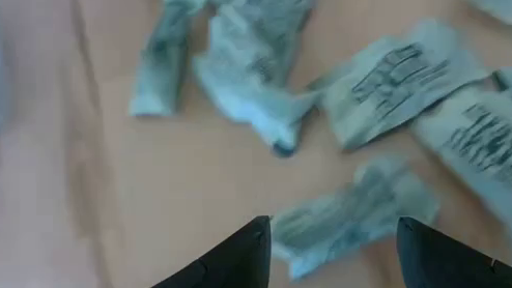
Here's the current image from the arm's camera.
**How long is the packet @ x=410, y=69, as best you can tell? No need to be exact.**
0.06 m, roughly.

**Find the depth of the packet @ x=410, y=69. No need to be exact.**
Close to 0.12 m.

